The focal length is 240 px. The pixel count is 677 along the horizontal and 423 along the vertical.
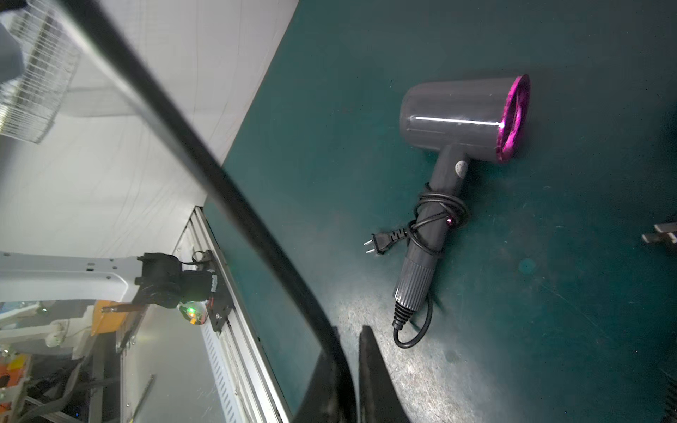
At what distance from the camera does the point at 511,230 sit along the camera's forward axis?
0.241 meters

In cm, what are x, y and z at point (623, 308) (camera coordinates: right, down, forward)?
(21.5, 7.5, 18.4)

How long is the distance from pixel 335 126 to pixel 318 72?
0.170 m

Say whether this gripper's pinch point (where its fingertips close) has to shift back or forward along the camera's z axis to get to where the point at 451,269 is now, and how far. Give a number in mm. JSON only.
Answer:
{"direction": "forward", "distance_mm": 171}

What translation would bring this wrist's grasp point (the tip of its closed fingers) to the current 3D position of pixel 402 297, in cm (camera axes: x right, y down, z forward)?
(5.9, 4.1, 15.9)

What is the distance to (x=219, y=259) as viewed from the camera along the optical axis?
0.584 meters

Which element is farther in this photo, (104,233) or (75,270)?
(104,233)

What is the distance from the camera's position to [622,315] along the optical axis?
0.184 m

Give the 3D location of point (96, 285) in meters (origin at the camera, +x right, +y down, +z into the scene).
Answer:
(-0.418, 0.124, 0.396)

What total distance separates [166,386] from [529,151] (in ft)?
2.832

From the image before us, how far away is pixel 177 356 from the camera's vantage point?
0.594 meters

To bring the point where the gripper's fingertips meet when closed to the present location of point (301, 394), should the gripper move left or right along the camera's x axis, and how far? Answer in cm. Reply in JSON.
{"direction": "left", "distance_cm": 6.6}

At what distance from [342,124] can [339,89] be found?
0.083 metres

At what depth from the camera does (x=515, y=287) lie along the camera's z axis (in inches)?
8.96

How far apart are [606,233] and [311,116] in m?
0.474

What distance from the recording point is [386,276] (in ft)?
1.019

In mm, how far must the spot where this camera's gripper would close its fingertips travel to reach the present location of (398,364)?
222

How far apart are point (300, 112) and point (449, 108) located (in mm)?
380

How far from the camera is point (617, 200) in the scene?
201 mm

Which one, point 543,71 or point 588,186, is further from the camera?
point 543,71

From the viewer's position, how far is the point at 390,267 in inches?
12.24

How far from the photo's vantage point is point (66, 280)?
1.218 feet

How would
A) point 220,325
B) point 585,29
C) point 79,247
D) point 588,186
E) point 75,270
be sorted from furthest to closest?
1. point 79,247
2. point 220,325
3. point 75,270
4. point 585,29
5. point 588,186

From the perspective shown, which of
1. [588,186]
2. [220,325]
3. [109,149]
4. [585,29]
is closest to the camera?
[588,186]

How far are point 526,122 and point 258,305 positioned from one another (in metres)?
0.494

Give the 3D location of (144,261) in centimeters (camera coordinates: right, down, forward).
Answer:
(-38.4, 9.8, 45.0)

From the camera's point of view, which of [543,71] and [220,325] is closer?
[543,71]
